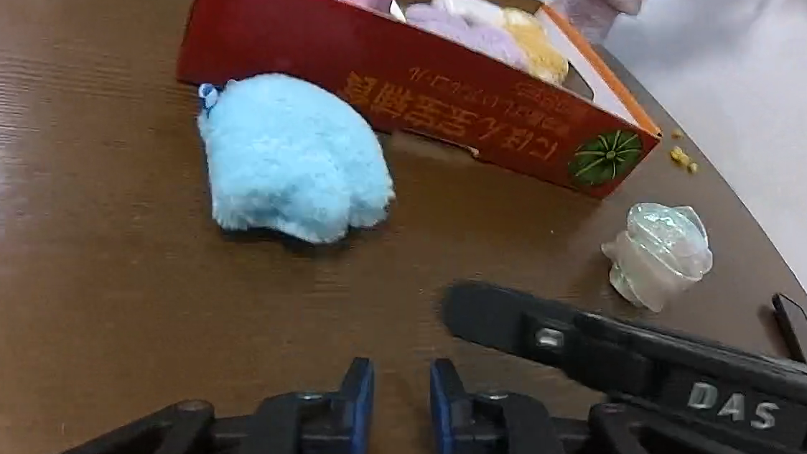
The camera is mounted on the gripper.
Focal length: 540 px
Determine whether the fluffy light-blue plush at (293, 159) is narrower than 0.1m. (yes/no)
Yes.
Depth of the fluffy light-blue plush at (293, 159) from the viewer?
0.193m.
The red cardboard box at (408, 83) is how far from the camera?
0.277m.
